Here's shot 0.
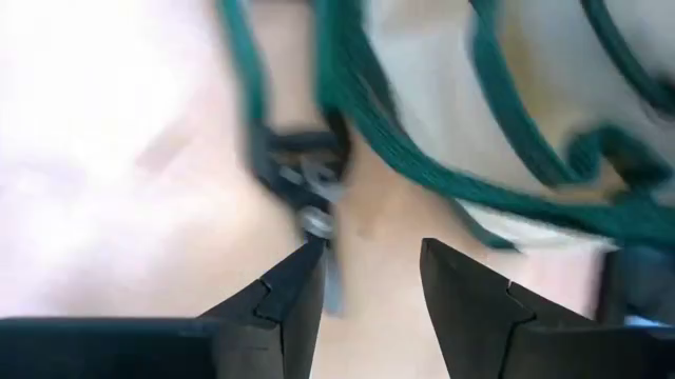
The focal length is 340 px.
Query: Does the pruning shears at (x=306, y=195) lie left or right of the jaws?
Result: left
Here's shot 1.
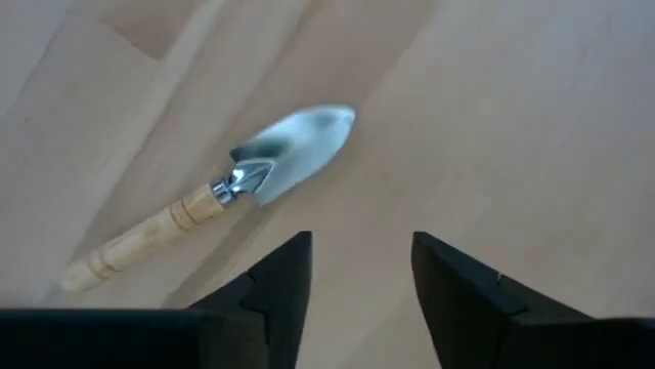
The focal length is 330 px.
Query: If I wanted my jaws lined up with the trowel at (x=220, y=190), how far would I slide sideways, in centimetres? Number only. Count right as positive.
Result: -7.1
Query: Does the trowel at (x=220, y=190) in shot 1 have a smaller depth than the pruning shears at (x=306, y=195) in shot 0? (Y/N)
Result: N.
